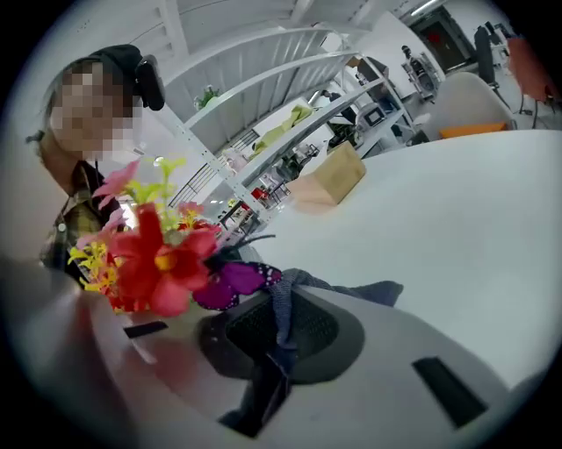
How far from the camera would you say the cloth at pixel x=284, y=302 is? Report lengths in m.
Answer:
The estimated depth of the cloth at pixel x=284, y=302 from the camera is 0.091 metres.
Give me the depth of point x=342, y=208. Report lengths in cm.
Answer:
The range from the camera to point x=342, y=208 is 23.7 centimetres.
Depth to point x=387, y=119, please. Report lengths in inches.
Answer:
The depth of point x=387, y=119 is 38.4 inches.
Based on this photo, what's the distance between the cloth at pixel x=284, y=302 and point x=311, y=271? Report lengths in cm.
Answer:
distance from the cloth at pixel x=284, y=302 to point x=311, y=271 is roughly 9.7 centimetres
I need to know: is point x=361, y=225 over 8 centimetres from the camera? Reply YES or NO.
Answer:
YES
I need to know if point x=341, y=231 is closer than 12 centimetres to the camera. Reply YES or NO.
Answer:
NO
